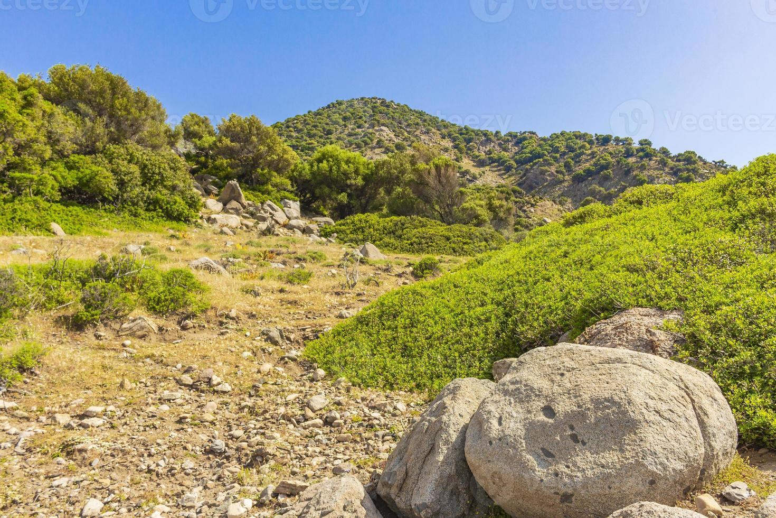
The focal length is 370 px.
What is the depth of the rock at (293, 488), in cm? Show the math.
Edges: (276, 487), (306, 488)
True span ≈ 30.8 cm
Span in the image = √((306 - 276)² + (488 - 487)²) = 30 px
Distance = focal length × true span / span in the image = 370 × 30.8 / 30 = 379.9 cm
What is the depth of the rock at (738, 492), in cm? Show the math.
Edges: (721, 492), (755, 494)
True span ≈ 23.8 cm
Span in the image = √((755 - 721)² + (494 - 492)²) = 34 px
Distance = focal length × true span / span in the image = 370 × 23.8 / 34 = 259.0 cm
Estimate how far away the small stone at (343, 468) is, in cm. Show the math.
Edges: (332, 470), (354, 466)
True span ≈ 26.5 cm
Span in the image = √((354 - 332)² + (470 - 466)²) = 22 px
Distance = focal length × true span / span in the image = 370 × 26.5 / 22 = 445.7 cm
